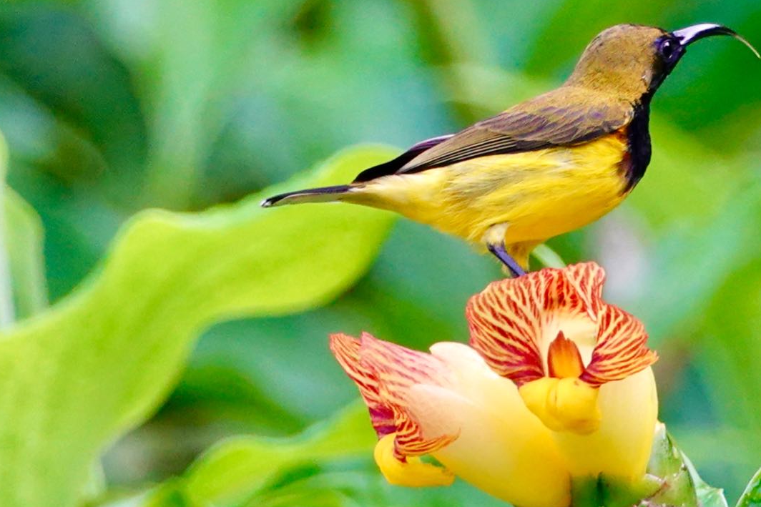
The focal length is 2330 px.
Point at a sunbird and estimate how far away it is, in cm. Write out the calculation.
Pixel: (535, 150)
Endpoints: (262, 203), (746, 45)
Apparent size = √((746 − 262)² + (203 − 45)²) = 509 px
Real size ≈ 11.0 cm
Depth = focal length × real size / apparent size = 2330 × 11.0 / 509 = 50.4 cm
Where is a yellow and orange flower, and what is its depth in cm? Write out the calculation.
Pixel: (516, 393)
Endpoints: (369, 413), (651, 372)
Apparent size = √((651 − 369)² + (413 − 372)²) = 285 px
Real size ≈ 5.7 cm
Depth = focal length × real size / apparent size = 2330 × 5.7 / 285 = 46.6 cm
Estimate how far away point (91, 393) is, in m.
0.646
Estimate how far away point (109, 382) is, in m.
0.648
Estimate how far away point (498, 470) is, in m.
0.468
